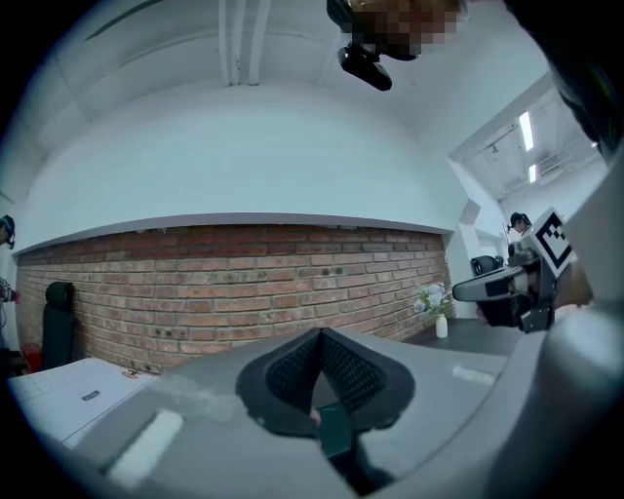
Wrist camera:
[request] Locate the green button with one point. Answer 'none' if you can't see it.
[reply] none
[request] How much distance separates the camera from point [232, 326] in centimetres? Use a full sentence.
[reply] Point [232, 326] appears at a camera distance of 50.1 centimetres.
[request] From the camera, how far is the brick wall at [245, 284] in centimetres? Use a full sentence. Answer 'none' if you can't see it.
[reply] The brick wall at [245, 284] has a depth from the camera of 55.9 centimetres.
